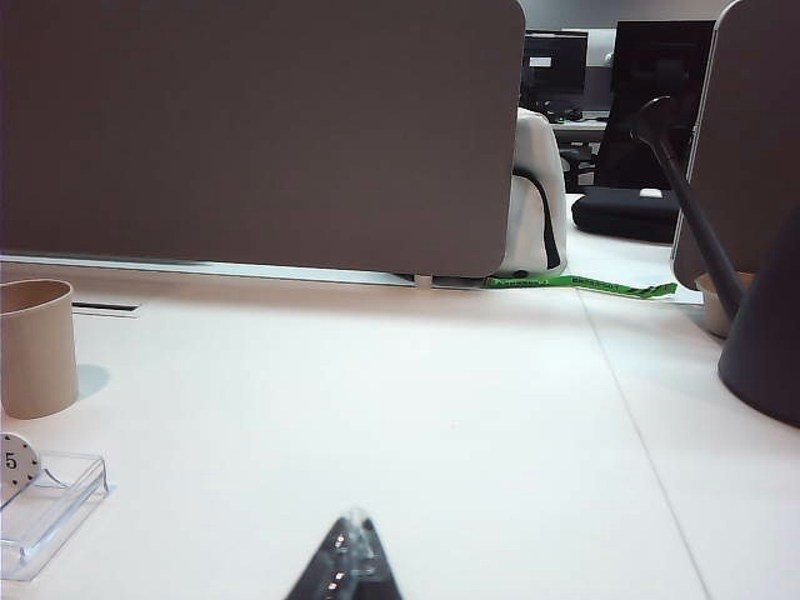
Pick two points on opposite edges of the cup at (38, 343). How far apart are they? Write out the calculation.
True size ~ 11.1 cm
Edges: (38, 280), (38, 416)
Size in the image = 416 - 280 = 136 px
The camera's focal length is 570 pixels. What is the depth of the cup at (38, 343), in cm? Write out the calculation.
Distance from the camera = focal length * true size / size in the image = 570 * 11.1 / 136 = 46.5 cm
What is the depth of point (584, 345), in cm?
58.8
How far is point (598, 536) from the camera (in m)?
0.343
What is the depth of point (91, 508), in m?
0.357
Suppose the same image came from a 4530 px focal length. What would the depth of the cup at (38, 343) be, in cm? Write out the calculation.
Distance from the camera = focal length * true size / size in the image = 4530 * 11.1 / 136 = 369.7 cm
